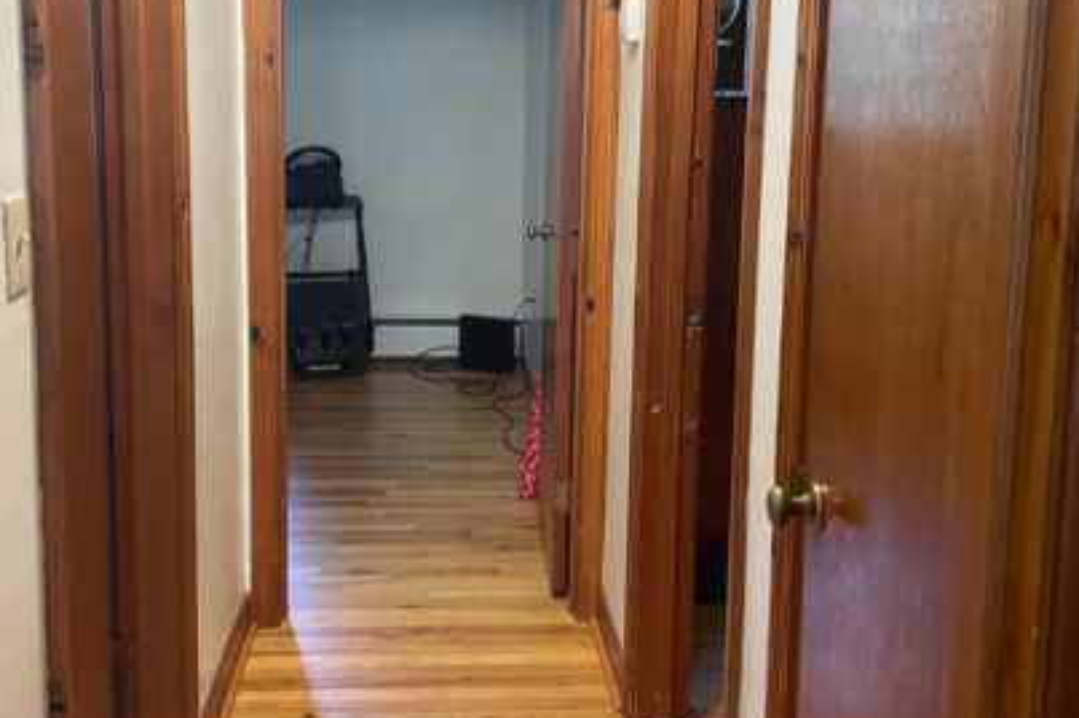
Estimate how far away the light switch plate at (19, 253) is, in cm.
111.5
